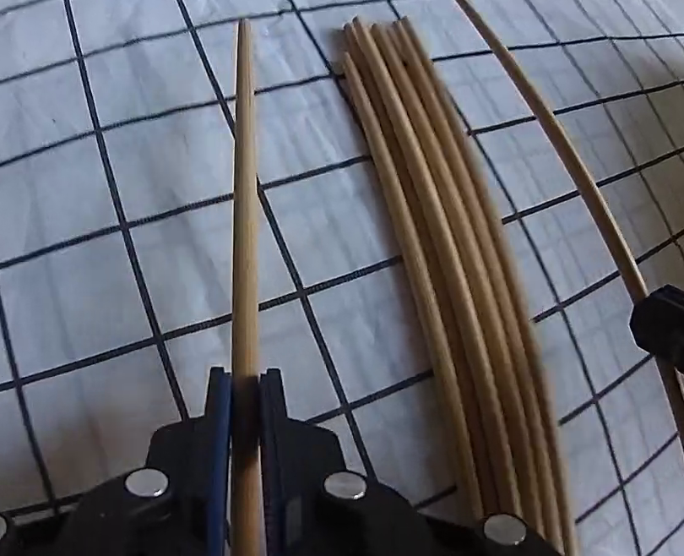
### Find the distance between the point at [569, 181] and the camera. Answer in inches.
8.3

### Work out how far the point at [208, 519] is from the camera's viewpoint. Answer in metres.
0.073

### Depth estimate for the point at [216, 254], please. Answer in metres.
0.161

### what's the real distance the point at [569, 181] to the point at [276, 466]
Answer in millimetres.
184

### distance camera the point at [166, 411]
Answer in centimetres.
14.2

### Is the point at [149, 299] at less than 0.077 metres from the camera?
No.

